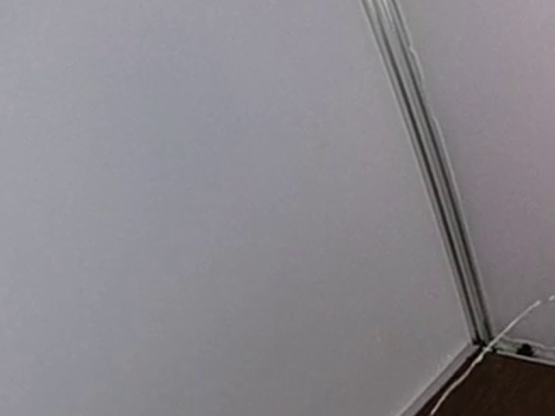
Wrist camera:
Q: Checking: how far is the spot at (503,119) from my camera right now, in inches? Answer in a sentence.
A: From the lens, the spot at (503,119) is about 29.6 in away.
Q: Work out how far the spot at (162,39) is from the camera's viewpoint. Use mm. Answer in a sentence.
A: The distance between the lens and the spot at (162,39) is 633 mm.
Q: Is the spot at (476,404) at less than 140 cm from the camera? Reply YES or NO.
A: YES.
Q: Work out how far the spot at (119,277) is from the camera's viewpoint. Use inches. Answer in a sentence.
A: From the lens, the spot at (119,277) is about 23.8 in away.
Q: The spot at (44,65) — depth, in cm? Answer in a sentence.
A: The estimated depth of the spot at (44,65) from the camera is 55.7 cm.
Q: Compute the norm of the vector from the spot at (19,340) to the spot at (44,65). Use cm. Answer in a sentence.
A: The segment joining the spot at (19,340) and the spot at (44,65) has a length of 28.5 cm.
